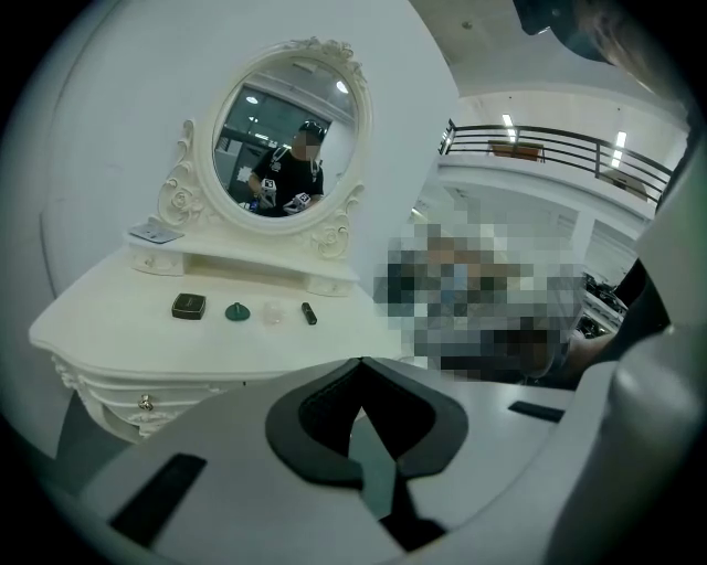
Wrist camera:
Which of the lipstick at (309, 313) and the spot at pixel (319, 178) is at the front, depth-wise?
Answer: The lipstick at (309, 313).
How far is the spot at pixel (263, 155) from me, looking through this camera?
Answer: Approx. 42.3 centimetres.
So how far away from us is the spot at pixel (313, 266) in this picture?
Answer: Approx. 54.7 centimetres.
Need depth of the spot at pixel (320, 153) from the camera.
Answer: Approx. 49.7 centimetres.
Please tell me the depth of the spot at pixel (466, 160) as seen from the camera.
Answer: Approx. 201.5 centimetres.
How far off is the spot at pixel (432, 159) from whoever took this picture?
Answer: Approx. 71.2 centimetres.
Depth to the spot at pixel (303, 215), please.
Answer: Approx. 53.4 centimetres.
